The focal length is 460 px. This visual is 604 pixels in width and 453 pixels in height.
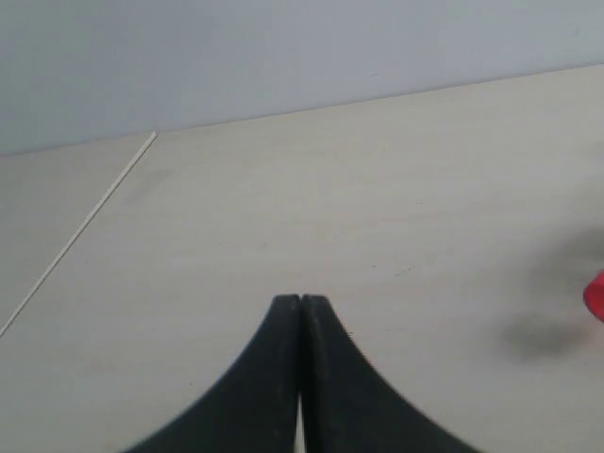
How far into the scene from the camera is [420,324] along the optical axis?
1.083 feet

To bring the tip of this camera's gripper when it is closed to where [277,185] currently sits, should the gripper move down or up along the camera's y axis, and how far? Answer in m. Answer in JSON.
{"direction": "up", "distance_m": 0.055}

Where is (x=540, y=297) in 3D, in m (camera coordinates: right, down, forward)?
(0.167, 0.064, 0.326)

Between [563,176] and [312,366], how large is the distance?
1.388 feet

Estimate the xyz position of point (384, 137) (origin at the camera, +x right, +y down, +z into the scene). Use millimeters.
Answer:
(103, -83, 565)

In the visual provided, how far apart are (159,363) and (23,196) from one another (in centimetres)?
43.2

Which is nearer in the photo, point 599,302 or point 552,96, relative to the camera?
point 599,302

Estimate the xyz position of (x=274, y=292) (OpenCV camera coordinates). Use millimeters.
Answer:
(-22, 73, 390)

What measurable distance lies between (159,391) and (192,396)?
0.095ft

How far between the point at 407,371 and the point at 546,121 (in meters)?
0.353

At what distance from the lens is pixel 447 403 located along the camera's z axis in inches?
11.02

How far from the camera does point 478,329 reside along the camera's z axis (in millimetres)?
316

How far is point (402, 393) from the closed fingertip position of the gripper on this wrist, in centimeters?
20.2

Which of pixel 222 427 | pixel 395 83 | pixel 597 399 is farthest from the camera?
pixel 395 83

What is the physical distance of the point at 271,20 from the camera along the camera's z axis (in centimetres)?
61.4

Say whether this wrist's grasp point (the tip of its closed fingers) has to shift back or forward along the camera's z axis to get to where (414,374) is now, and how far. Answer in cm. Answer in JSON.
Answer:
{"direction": "forward", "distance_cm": 18.0}

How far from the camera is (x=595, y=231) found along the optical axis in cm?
36.5

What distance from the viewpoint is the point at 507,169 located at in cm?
45.8

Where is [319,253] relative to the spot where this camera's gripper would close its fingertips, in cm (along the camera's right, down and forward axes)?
(1.6, 1.1, 29.7)

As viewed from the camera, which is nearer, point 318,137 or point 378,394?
point 378,394

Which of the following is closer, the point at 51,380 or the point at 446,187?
the point at 51,380

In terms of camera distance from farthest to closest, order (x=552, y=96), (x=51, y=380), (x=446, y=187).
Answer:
(x=552, y=96)
(x=446, y=187)
(x=51, y=380)

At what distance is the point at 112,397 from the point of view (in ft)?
1.114

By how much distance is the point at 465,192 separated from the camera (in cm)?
44.3

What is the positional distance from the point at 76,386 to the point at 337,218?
25.9 cm

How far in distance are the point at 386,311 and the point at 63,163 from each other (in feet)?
1.920

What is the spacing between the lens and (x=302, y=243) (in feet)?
1.421
